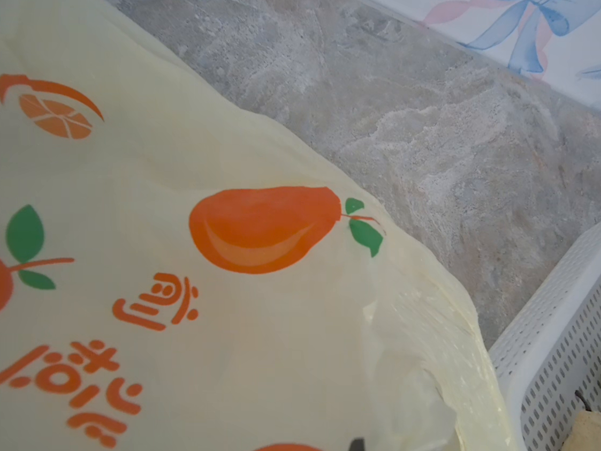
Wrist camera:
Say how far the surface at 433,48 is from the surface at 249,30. About 0.198 m
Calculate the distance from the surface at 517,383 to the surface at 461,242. About 0.151 m
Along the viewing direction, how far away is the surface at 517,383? About 0.203 m
